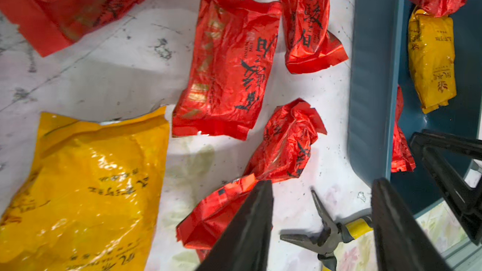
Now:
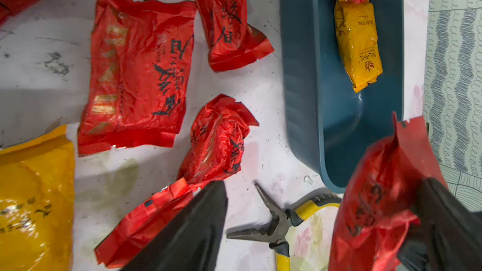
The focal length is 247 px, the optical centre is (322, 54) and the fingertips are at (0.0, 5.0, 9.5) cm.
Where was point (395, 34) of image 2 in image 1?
[476, 55]
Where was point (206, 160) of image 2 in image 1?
[275, 161]
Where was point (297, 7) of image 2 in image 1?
[377, 17]
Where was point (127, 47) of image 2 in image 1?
[222, 41]
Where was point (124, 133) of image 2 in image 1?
[209, 122]
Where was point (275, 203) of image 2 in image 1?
[328, 214]
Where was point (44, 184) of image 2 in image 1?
[145, 158]
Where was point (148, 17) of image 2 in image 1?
[241, 14]
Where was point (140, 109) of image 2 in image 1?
[225, 102]
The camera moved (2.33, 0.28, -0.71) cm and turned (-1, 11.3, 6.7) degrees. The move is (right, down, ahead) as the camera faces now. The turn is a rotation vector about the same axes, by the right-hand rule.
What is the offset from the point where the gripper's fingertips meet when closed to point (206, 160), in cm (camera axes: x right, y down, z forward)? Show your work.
Match in image 1: (275, 161)
Lens distortion: small
Without the rotation = (275, 161) rotated by (1, -11.3, -6.7) degrees = (236, 169)
Disparity in x = 236 - 206 = 30 px
Pixels from centre = 236 - 322 = -86 px
Depth = (focal length × move right - pixels from centre × move ahead) / disparity = (247 × 2.33 - (-86) × (-0.71)) / 30 = (575.51 - 61.06) / 30 = 514.45 / 30 = 17.1 cm
Right of the camera ≈ -8.1 cm
Down from the camera ≈ 7.0 cm
Offset = (right, down, depth) - fingertips = (-8.1, 7.0, 17.1) - (0.0, 5.0, 9.5) = (-8.1, 2.0, 7.6) cm
Between the fingers? no
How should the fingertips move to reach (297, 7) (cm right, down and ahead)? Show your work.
Match in image 1: (377, 17)
Lens distortion: small
Without the rotation = (377, 17) rotated by (1, -11.3, -6.7) degrees = (323, 10)
Disparity in x = 323 - 297 = 26 px
Pixels from centre = 323 - 322 = 1 px
Depth = (focal length × move right - pixels from centre × move ahead) / disparity = (247 × 2.33 - 1 × (-0.71)) / 26 = (575.51 - (-0.71)) / 26 = 576.22 / 26 = 22.2 cm
Right of the camera ≈ -2.2 cm
Down from the camera ≈ -3.9 cm
Offset = (right, down, depth) - fingertips = (-2.2, -3.9, 22.2) - (0.0, 5.0, 9.5) = (-2.2, -8.9, 12.7) cm
Between the fingers? no
